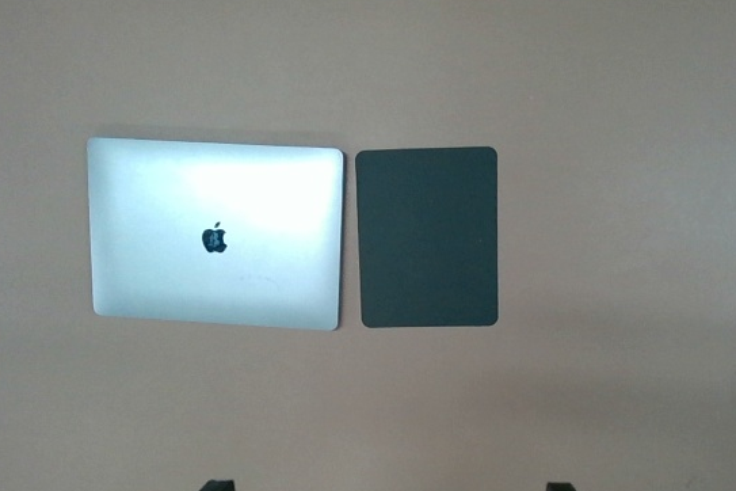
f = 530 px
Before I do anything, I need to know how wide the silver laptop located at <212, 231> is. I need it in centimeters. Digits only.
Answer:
21.0
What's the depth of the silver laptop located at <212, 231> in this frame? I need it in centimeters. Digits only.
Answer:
62.0
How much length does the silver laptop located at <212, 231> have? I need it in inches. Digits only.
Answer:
11.9
